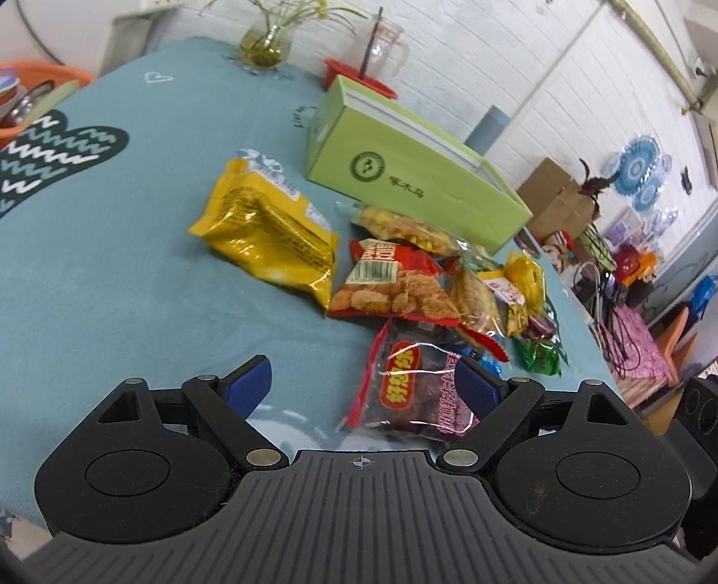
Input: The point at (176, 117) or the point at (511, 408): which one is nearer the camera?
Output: point at (511, 408)
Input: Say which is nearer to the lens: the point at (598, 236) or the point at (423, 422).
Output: point at (423, 422)
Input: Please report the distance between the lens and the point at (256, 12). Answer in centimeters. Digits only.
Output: 56.4
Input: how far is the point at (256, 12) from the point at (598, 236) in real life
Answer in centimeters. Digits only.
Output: 141.4
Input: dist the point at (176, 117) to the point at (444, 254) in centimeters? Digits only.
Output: 31.9
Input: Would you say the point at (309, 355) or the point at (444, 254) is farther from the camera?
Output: point at (444, 254)
